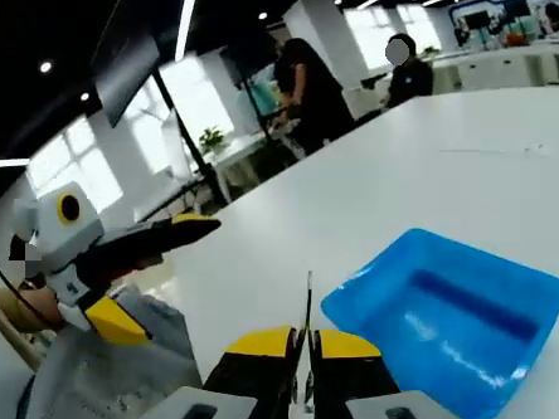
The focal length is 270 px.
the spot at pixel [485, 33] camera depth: 2.86 m
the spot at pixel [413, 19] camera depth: 4.46 m
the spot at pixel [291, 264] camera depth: 0.38 m
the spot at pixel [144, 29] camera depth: 0.58 m
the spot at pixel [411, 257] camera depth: 0.24 m
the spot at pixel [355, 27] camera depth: 4.12 m
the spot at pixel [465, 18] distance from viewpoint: 2.95 m
